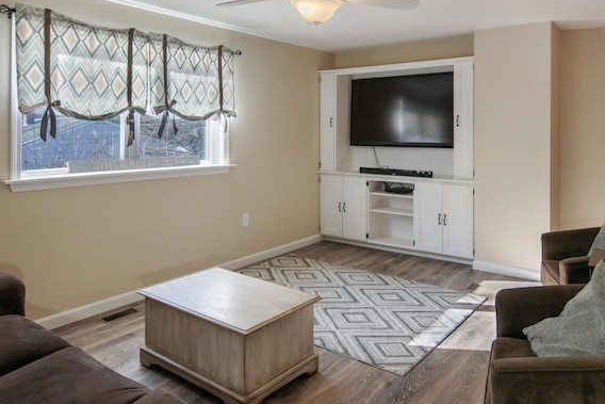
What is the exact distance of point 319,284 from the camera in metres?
4.16

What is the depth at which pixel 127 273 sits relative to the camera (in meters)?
3.73

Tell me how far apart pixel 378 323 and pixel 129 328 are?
1.70 meters

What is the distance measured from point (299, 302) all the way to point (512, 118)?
2811 millimetres

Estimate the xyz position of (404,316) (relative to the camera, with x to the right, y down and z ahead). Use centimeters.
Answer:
(74, 82, 342)

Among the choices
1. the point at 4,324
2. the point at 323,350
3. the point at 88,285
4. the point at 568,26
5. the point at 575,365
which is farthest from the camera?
the point at 568,26

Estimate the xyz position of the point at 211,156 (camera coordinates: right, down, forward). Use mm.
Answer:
(-842, -424, 4439)

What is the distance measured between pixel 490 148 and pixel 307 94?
2.11 meters

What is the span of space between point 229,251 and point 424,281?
1.84 meters

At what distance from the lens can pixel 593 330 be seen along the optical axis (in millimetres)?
1600

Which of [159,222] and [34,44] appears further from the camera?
[159,222]

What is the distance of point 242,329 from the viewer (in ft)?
7.18

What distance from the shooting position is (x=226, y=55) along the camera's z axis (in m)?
4.32

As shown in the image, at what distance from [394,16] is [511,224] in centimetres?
210

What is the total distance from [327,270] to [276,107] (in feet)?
5.78

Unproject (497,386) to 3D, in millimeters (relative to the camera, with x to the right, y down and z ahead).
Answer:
(597, 563, 1433)

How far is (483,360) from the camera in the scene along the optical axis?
2749mm

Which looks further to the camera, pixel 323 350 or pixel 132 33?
pixel 132 33

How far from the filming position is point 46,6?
10.3 ft

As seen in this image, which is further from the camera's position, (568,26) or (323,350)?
(568,26)

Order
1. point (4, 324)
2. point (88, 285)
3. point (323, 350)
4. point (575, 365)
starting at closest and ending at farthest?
point (575, 365), point (4, 324), point (323, 350), point (88, 285)

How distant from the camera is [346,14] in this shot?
3.85 metres

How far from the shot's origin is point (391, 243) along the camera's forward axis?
206 inches
